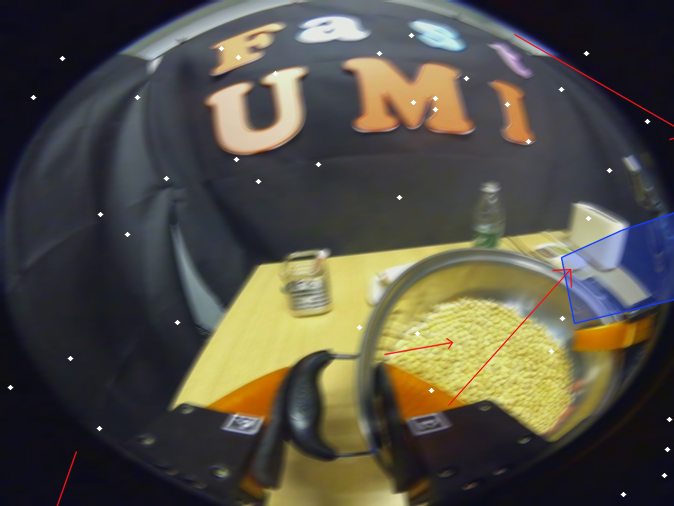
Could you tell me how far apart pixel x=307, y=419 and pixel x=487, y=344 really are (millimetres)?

181 millimeters.

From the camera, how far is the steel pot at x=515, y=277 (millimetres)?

188 millimeters.

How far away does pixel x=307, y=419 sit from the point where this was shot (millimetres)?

77 millimeters.

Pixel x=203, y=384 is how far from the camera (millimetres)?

160 millimeters.

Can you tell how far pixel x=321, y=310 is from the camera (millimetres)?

258 millimeters.

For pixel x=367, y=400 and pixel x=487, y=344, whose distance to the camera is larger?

Pixel x=487, y=344.

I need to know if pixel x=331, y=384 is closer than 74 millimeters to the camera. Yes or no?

No.

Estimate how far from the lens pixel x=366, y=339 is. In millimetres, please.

132 millimeters.

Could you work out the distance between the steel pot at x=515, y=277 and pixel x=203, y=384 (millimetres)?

354 millimeters.

